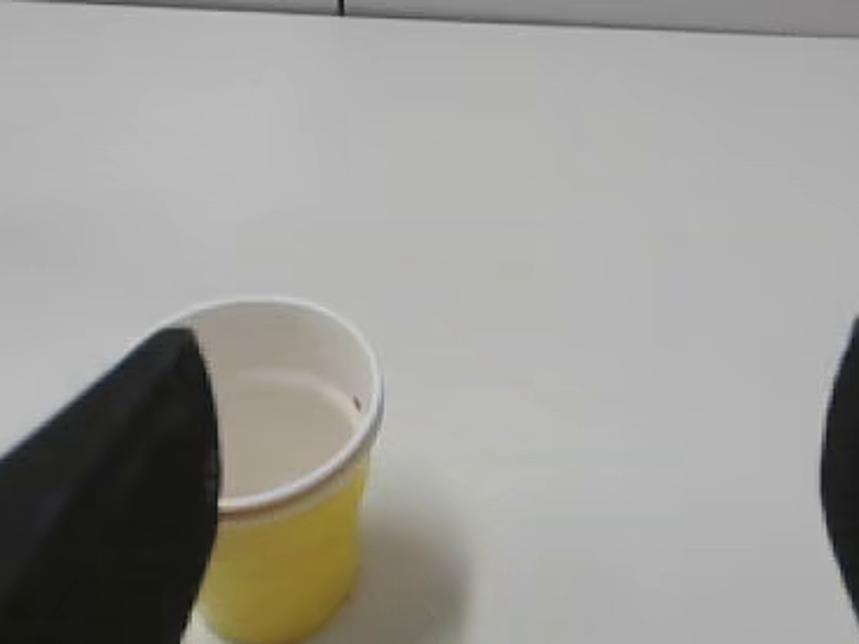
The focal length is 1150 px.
fingertips to the paper cup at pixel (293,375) along approach axis (millimeters) ... 177
L/R of the paper cup w.r.t. gripper ... left
